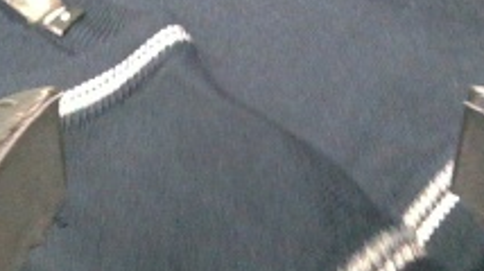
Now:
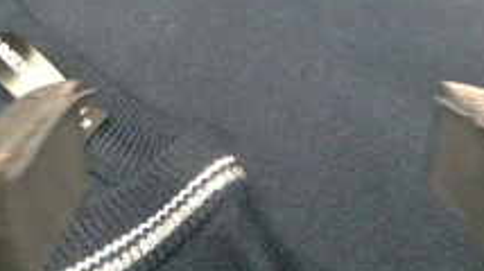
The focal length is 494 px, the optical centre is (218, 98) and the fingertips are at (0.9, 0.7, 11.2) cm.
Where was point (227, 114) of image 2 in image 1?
[181, 10]
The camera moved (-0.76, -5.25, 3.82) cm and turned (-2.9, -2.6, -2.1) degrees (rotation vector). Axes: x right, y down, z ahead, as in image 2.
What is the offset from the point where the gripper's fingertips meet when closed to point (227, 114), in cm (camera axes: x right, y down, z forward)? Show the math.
Match in image 1: (181, 10)
Lens distortion: small
Without the rotation = (181, 10) rotated by (2.9, 2.6, 2.1) degrees = (207, -17)
Parallax in y = -17 − 114 = -131 px
Pixels from centre = -17 − 98 = -115 px
Depth = (focal length × move down − pixels from centre × move ahead) / parallax = (494 × (-5.25) − (-115) × 3.82) / (-131) = (-2593.5 − (-439.3)) / (-131) = -2154.2 / (-131) = 16.4 cm
Right of the camera = (x − centre x) × depth / focal length = (227 − 218) × 16.4 / 494 = 0.3 cm
Down from the camera = (y − centre y) × depth / focal length = (114 − 98) × 16.4 / 494 = 0.5 cm
From the fingertips = (right, down, depth) − fingertips = (0.3, 0.5, 16.4) − (0.9, 0.7, 11.2) = (-0.6, -0.2, 5.2) cm
Between the fingers? no
